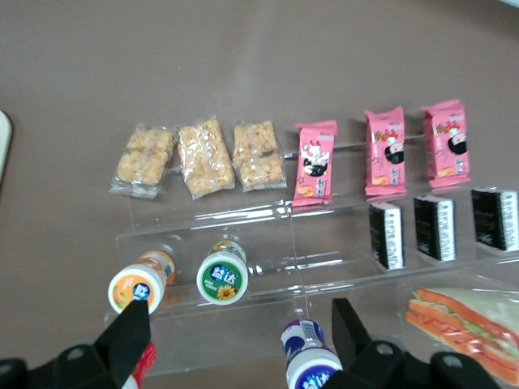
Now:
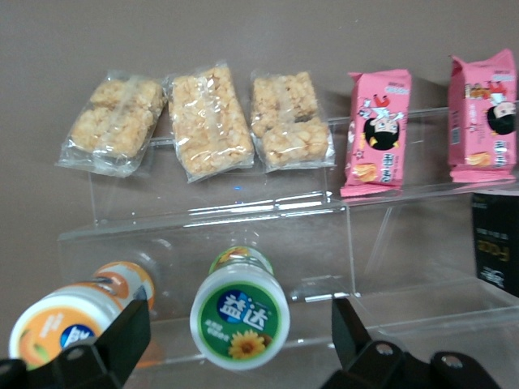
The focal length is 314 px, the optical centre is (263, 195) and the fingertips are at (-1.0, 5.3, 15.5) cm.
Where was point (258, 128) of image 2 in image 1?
[237, 162]
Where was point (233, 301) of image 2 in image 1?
[218, 270]
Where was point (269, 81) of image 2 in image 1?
[244, 128]
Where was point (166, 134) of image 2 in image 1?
[177, 166]
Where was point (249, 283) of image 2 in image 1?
[226, 261]
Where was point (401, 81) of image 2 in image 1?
[328, 131]
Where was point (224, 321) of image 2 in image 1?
[213, 280]
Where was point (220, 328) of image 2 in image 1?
[212, 284]
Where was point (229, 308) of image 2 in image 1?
[216, 273]
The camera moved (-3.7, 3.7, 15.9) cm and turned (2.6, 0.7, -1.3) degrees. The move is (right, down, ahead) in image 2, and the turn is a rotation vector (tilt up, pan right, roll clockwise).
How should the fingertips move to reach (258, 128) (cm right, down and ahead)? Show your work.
Match in image 1: (237, 162)
Lens distortion: small
Without the rotation = (237, 162) rotated by (-2.6, -0.7, 1.3) degrees = (234, 176)
Disparity in y = 176 - 128 = 48 px
Pixels from centre = 176 - 195 = -19 px
Depth = (focal length × move down - pixels from centre × move ahead) / disparity = (314 × 3.7 - (-19) × 15.9) / 48 = (1161.8 - (-302.1)) / 48 = 1463.9 / 48 = 30.5 cm
Right of the camera = (x - centre x) × depth / focal length = (258 - 263) × 30.5 / 314 = -0.5 cm
Down from the camera = (y - centre y) × depth / focal length = (128 - 195) × 30.5 / 314 = -6.5 cm
Offset = (right, down, depth) - fingertips = (-0.5, -6.5, 30.5) - (-1.0, 5.3, 15.5) = (0.5, -11.8, 15.0) cm
Is that point where the fingertips would close? no
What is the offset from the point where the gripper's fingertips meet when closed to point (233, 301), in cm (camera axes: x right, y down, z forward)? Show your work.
Match in image 1: (218, 270)
Lens distortion: small
Without the rotation = (218, 270) rotated by (-2.6, -0.7, 1.3) degrees = (212, 284)
Disparity in x = 212 - 233 = -21 px
Pixels from centre = 212 - 263 = -51 px
Depth = (focal length × move right - pixels from centre × move ahead) / disparity = (314 × (-3.7) - (-51) × 15.9) / (-21) = (-1161.8 - (-810.9)) / (-21) = -350.9 / (-21) = 16.7 cm
Right of the camera = (x - centre x) × depth / focal length = (233 - 263) × 16.7 / 314 = -1.6 cm
Down from the camera = (y - centre y) × depth / focal length = (301 - 195) × 16.7 / 314 = 5.6 cm
Offset = (right, down, depth) - fingertips = (-1.6, 5.6, 16.7) - (-1.0, 5.3, 15.5) = (-0.6, 0.3, 1.2) cm
Is that point where the fingertips would close? maybe
